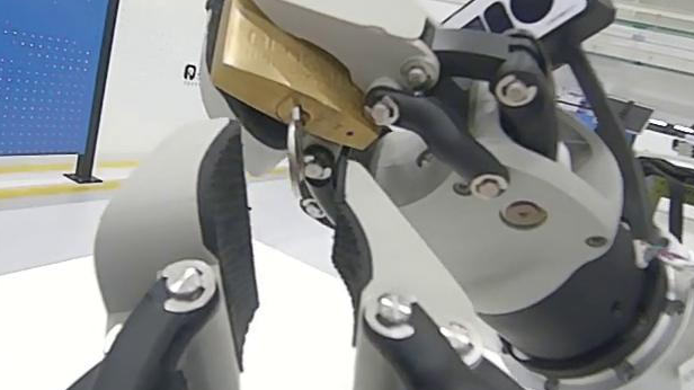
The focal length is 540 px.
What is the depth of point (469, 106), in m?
0.142
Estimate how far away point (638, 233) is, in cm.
18.2
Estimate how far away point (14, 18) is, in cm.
214.2
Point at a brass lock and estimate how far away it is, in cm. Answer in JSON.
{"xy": [261, 65], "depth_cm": 12.5}
